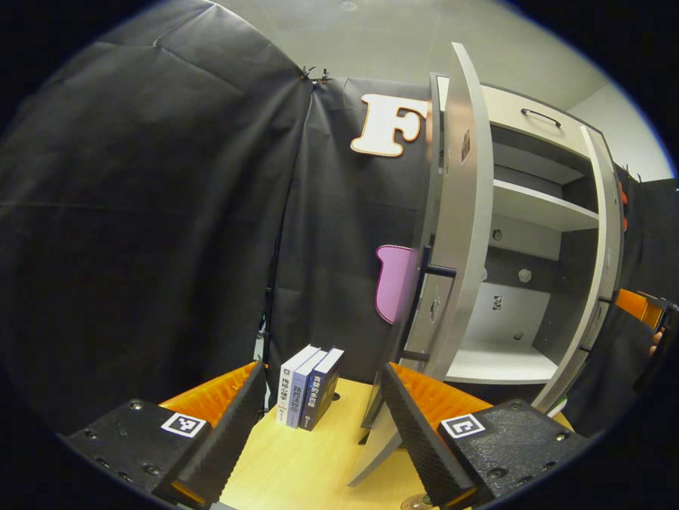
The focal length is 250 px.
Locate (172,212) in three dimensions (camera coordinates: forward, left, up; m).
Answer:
(0.414, 0.348, 0.105)

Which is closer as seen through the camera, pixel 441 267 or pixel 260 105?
pixel 441 267

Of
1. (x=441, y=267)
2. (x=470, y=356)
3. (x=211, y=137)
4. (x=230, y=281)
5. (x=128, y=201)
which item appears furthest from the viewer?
(x=230, y=281)

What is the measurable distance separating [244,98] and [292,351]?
93.7 centimetres

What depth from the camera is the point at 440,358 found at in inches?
6.95

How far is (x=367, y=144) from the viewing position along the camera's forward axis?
72.3 cm

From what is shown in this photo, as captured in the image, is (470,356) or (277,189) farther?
(277,189)

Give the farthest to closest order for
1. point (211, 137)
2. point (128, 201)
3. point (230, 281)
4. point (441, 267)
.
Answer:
point (230, 281)
point (211, 137)
point (128, 201)
point (441, 267)

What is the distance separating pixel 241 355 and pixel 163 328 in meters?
0.335

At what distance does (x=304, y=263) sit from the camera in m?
0.771

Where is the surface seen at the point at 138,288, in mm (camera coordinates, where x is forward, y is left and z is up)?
(365, 410, -74)

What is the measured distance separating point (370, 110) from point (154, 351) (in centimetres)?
104.8

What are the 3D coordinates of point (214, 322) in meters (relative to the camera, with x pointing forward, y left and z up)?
(0.605, 0.359, -0.221)

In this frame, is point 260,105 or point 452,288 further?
point 260,105

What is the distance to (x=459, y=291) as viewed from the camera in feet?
0.572

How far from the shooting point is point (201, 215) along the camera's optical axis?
0.487 meters

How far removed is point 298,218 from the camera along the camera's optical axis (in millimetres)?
756

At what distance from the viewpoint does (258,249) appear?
69.5 centimetres

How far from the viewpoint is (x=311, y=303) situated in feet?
2.635

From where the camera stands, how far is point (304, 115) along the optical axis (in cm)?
71.3

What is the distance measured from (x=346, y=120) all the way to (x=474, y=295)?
811mm

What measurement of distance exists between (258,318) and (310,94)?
0.941m

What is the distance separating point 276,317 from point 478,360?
646 mm
